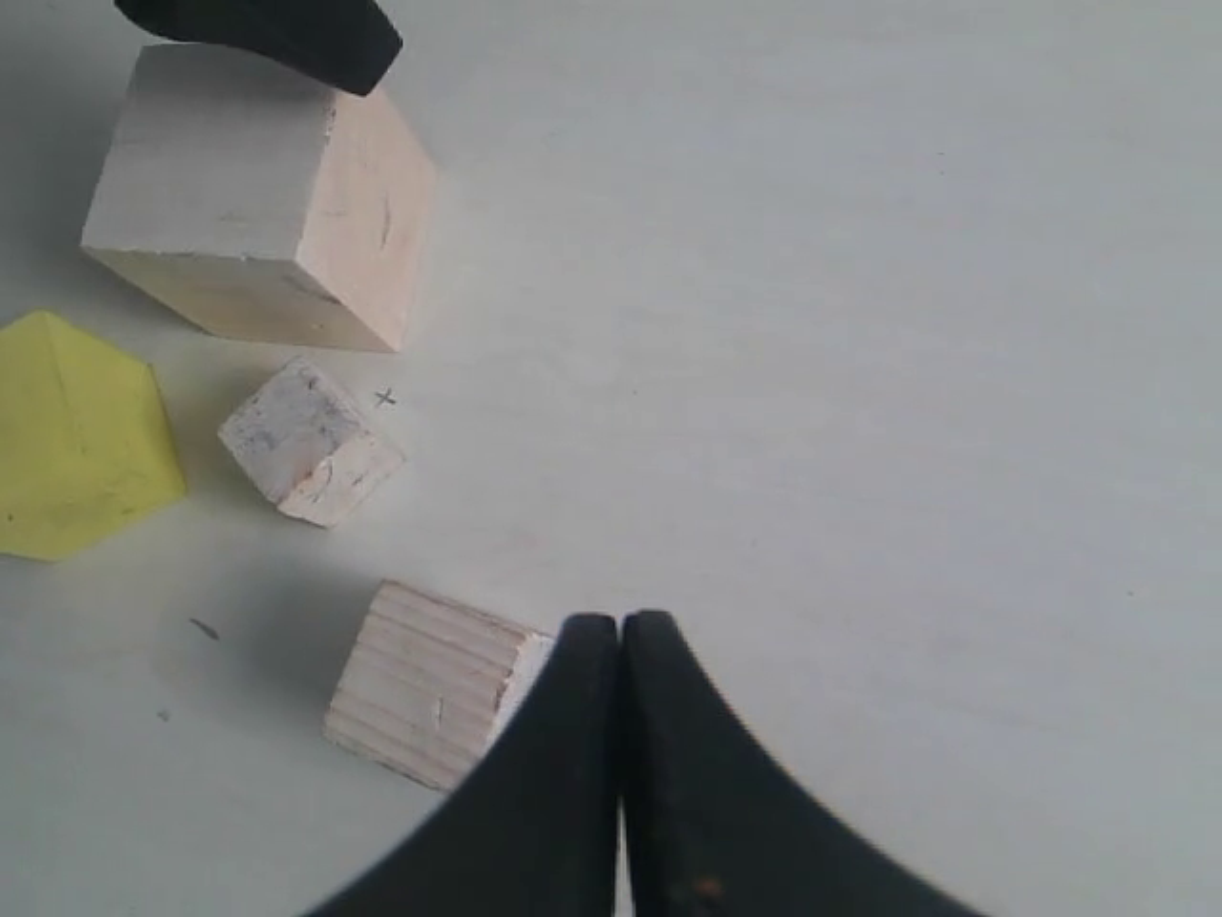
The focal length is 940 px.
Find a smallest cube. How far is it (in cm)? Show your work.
Pixel: (298, 438)
Edge pixels: (256, 391), (360, 503)
Size in the image = √((360 − 256)² + (503 − 391)²) = 153 px
Real size ≈ 5.4 cm
Depth = focal length × real size ÷ size in the image = 940 × 5.4 ÷ 153 = 33.2 cm
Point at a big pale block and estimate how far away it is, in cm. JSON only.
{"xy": [260, 201], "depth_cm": 29.7}
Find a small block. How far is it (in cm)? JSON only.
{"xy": [440, 677], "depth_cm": 27.7}
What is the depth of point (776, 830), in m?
0.071
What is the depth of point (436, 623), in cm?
28.2
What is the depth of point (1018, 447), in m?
0.311
